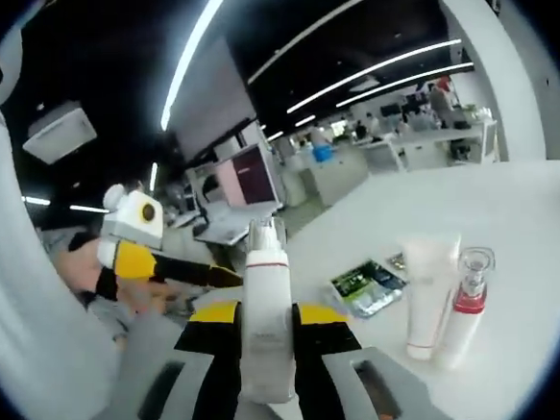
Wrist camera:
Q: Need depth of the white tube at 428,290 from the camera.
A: Measured from the camera, the white tube at 428,290 is 14.7 centimeters away.
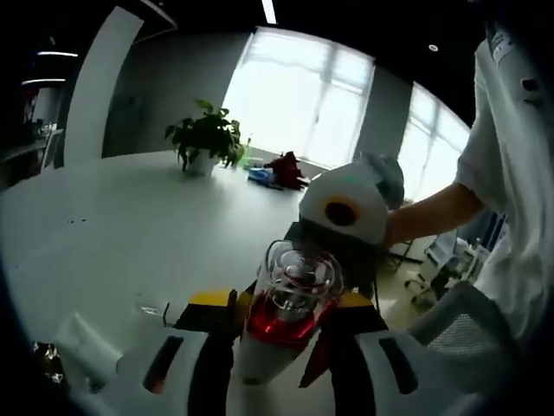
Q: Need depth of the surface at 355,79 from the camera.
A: Measured from the camera, the surface at 355,79 is 187.4 centimeters away.
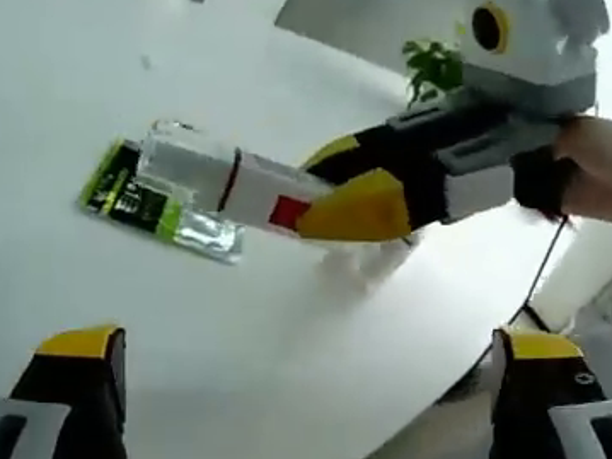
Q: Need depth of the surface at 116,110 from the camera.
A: Measured from the camera, the surface at 116,110 is 39.2 centimeters away.
